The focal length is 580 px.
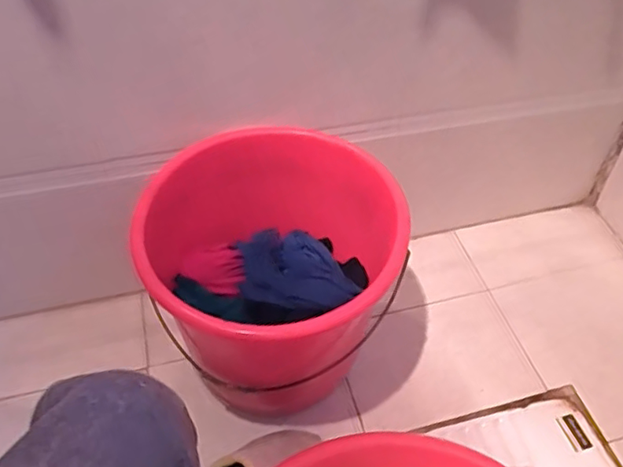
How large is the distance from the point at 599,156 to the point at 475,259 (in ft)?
1.041

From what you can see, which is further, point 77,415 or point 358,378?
point 358,378

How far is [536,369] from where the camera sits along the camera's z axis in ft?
3.128

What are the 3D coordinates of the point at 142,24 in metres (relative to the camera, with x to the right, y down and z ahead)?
(-0.223, -0.277, 0.766)

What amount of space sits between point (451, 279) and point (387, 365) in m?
0.233

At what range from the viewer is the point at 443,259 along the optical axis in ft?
3.629

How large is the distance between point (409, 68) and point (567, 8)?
245 millimetres

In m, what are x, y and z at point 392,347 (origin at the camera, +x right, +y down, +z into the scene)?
(0.137, 0.192, 0.966)

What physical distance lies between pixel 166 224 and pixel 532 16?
0.625m

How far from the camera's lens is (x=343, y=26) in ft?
2.657

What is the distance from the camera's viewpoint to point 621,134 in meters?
1.091

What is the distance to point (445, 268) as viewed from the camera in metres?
1.093

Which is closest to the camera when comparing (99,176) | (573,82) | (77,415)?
(77,415)

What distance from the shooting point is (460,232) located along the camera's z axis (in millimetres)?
1155

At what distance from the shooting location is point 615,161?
3.730ft

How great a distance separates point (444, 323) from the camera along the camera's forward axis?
101.9 centimetres

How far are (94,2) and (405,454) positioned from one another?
2.249 feet

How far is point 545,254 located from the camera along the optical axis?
1108 millimetres

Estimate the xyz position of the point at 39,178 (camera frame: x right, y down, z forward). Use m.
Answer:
(-0.389, -0.078, 0.829)

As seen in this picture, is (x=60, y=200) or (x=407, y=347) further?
(x=407, y=347)

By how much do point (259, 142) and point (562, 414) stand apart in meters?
0.638

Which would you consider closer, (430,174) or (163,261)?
(163,261)

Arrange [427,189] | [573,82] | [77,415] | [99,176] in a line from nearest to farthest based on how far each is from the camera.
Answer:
1. [77,415]
2. [99,176]
3. [573,82]
4. [427,189]
